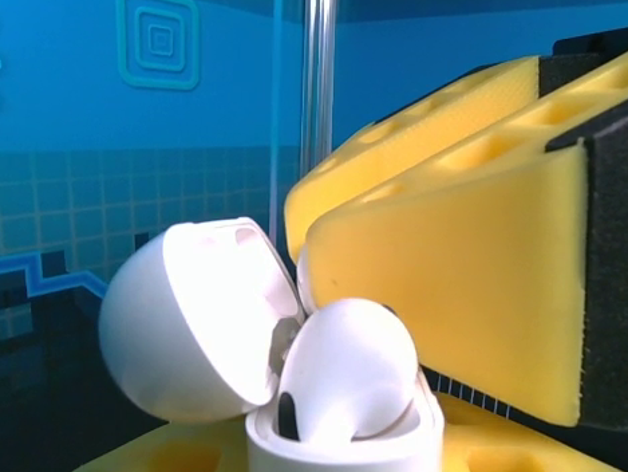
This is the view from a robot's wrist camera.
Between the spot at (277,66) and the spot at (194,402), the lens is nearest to the spot at (194,402).
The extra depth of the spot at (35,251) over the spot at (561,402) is 20.4 inches.
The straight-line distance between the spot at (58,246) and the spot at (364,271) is 23.7 inches.
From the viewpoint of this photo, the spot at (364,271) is 2.8 inches away.
